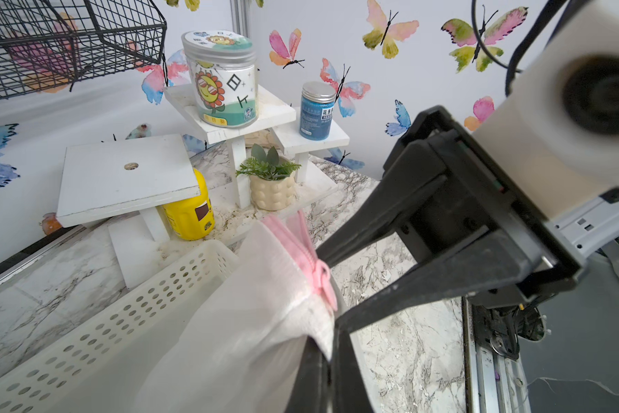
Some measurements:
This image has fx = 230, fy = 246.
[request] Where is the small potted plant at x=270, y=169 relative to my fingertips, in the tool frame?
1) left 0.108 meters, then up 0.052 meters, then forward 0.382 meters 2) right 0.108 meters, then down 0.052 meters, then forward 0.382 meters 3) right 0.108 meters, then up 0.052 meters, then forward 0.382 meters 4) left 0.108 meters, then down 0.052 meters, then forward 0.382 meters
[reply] 4) left 0.108 meters, then down 0.052 meters, then forward 0.382 meters
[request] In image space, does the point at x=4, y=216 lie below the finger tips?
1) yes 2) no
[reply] 2) no
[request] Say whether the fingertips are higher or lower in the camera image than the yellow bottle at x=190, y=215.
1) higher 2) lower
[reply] 2) lower
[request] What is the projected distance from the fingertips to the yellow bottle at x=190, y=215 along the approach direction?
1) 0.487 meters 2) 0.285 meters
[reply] 2) 0.285 meters
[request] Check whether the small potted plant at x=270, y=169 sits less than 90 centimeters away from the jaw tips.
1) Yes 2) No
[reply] 1) Yes
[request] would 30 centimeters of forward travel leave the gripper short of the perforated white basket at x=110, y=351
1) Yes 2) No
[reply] 2) No
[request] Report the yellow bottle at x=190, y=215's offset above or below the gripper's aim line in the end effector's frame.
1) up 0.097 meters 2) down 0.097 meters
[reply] 2) down 0.097 meters
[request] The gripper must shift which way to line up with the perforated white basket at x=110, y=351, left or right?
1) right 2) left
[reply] 2) left
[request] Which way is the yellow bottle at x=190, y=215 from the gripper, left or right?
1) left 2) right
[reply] 1) left
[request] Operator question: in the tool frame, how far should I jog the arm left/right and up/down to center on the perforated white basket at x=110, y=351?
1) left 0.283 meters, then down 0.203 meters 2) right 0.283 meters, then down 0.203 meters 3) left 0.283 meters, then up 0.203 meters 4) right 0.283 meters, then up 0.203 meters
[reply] 1) left 0.283 meters, then down 0.203 meters
